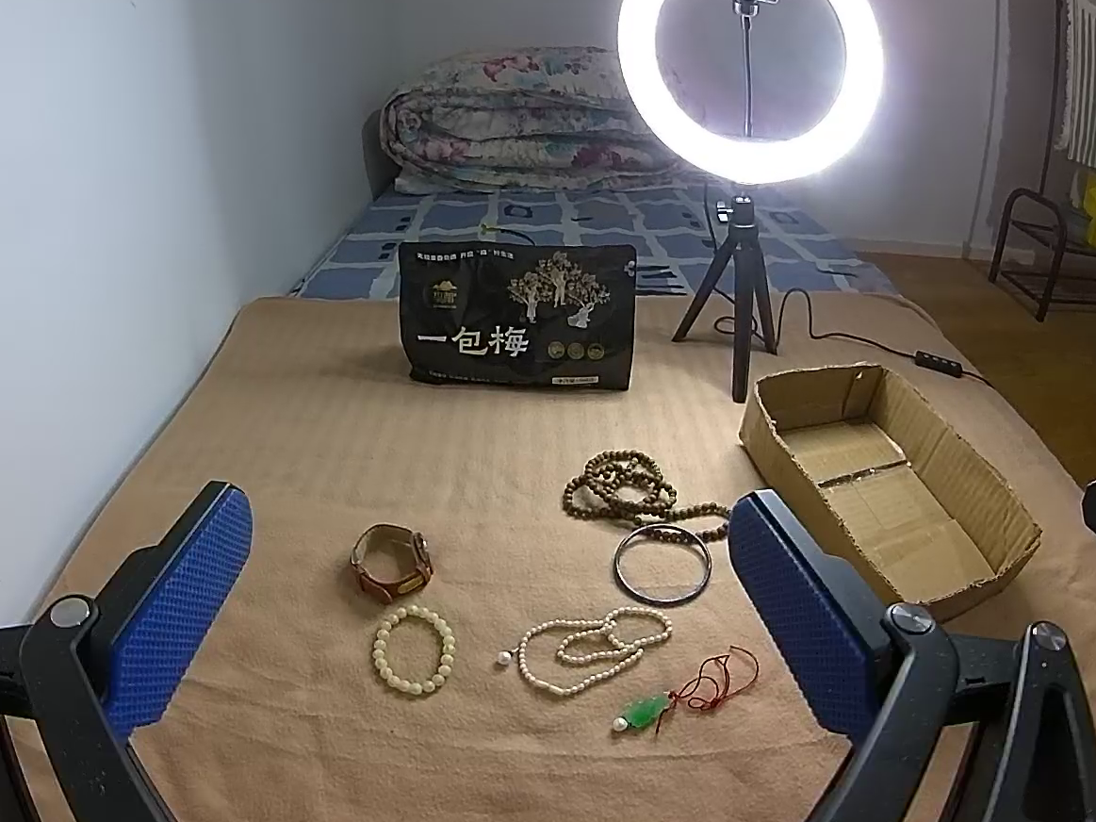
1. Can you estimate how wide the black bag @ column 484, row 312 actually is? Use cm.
13.9
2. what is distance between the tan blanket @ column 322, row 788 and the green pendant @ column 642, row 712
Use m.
0.189
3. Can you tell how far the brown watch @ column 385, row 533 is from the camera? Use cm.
40.5
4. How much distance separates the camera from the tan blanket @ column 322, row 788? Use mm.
238
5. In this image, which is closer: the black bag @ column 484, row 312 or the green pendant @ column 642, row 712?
green pendant
